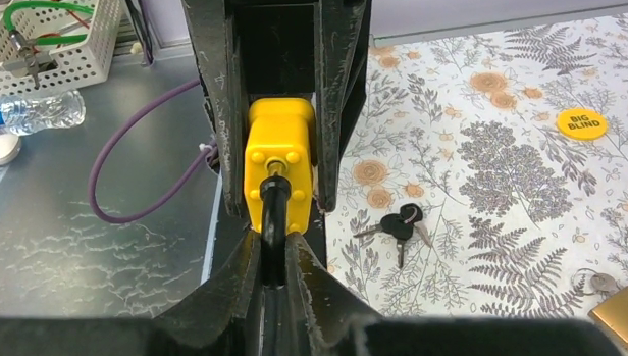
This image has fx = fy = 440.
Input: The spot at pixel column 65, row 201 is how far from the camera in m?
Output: It's about 0.552 meters away.
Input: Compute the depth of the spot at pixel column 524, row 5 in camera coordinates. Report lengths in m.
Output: I'd estimate 0.772 meters.
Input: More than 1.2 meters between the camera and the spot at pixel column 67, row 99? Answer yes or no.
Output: no
